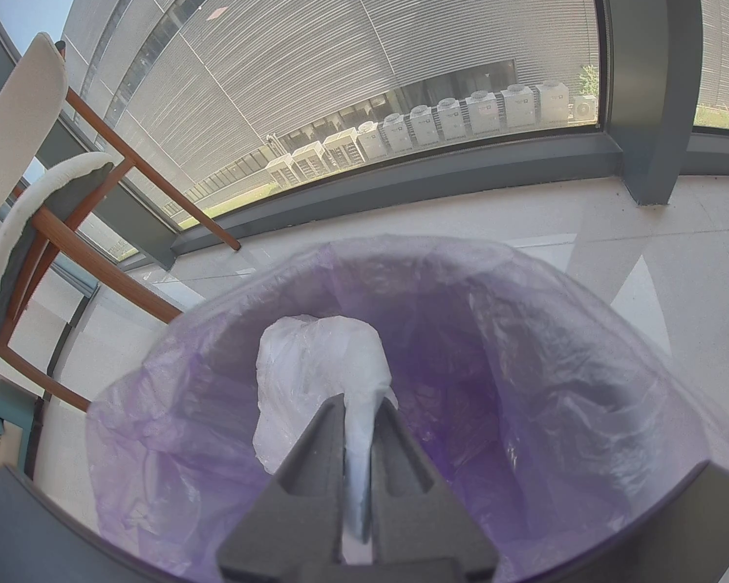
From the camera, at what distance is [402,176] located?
0.46 m

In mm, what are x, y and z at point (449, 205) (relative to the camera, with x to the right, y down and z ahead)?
(156, -156, 436)

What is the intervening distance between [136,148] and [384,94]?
0.82 meters

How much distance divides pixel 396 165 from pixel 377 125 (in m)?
0.09

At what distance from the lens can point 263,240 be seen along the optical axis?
652mm

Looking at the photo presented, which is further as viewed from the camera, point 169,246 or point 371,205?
point 169,246

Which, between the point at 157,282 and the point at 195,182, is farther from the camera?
the point at 157,282

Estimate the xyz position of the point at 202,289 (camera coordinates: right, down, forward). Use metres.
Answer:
(-0.483, 0.001, 0.677)

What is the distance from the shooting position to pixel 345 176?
0.54m

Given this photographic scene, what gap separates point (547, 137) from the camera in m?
0.35

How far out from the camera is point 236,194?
69.6 cm

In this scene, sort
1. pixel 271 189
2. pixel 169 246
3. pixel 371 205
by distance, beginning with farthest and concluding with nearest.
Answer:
pixel 169 246 → pixel 271 189 → pixel 371 205

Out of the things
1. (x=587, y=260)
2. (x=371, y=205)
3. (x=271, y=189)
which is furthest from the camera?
(x=271, y=189)

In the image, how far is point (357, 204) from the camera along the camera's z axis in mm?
512

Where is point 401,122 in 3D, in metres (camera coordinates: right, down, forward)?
(0.074, -0.325, 0.427)

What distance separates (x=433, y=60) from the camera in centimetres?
31.5

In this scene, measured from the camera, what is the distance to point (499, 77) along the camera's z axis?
1.009 feet

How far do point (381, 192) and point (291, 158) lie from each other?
0.26 metres

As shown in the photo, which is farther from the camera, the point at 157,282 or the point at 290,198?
the point at 157,282

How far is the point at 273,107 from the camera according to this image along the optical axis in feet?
1.46

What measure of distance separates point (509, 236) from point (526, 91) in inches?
10.38

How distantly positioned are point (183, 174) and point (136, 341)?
0.62 metres

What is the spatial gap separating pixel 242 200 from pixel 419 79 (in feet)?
1.99
